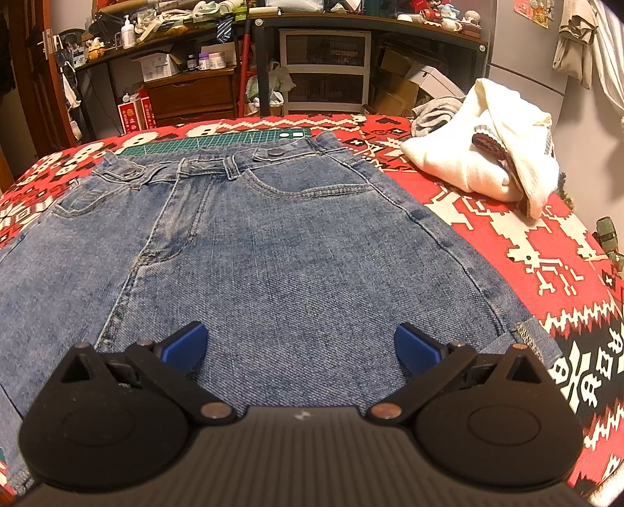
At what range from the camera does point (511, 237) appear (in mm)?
215

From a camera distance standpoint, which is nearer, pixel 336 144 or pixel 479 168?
pixel 479 168

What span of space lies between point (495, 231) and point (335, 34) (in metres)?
1.390

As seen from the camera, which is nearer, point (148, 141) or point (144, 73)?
point (148, 141)

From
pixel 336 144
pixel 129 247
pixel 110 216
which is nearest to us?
pixel 129 247

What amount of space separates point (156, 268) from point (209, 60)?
1.346 m

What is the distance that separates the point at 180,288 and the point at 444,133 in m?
0.326

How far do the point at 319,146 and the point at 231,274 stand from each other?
206 mm

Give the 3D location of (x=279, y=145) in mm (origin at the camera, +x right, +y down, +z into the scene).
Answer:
(-26, -134, 333)

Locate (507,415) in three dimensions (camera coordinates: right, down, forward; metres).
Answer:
(0.044, 0.034, 0.043)

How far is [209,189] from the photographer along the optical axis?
0.811 feet

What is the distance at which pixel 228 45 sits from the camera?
3.463ft

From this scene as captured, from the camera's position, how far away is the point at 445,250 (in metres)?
0.192

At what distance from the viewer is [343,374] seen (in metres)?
0.133

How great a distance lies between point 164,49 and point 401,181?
5.142ft

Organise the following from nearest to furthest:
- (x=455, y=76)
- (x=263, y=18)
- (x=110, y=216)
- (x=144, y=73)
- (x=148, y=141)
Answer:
1. (x=110, y=216)
2. (x=148, y=141)
3. (x=263, y=18)
4. (x=455, y=76)
5. (x=144, y=73)

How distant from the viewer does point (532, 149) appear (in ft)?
0.684

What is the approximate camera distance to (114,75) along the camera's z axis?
4.505 feet

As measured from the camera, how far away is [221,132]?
0.408 metres

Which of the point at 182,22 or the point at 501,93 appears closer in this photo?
the point at 501,93

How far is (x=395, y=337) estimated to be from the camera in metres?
0.138

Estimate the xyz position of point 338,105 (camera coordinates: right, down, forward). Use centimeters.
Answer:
(19.7, -79.5, 137.9)

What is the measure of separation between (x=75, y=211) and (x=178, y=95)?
1.260m
